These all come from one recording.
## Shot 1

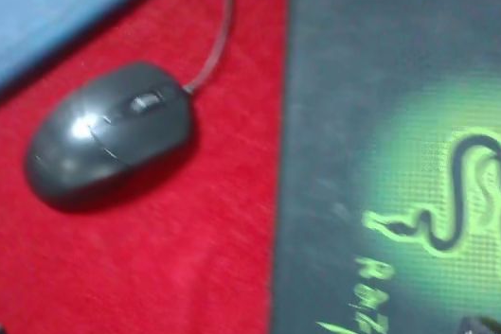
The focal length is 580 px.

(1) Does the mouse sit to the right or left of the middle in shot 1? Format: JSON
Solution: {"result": "left"}
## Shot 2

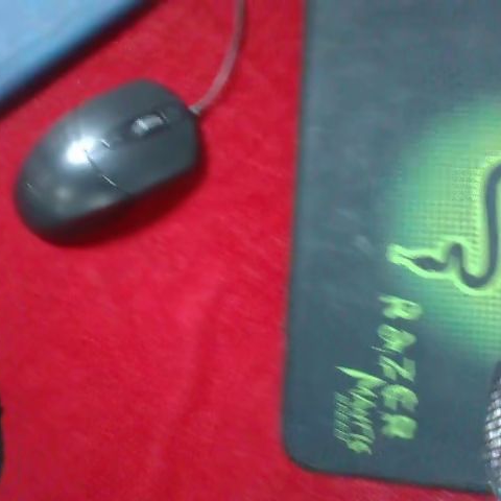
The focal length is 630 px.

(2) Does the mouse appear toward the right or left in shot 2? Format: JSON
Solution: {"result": "left"}
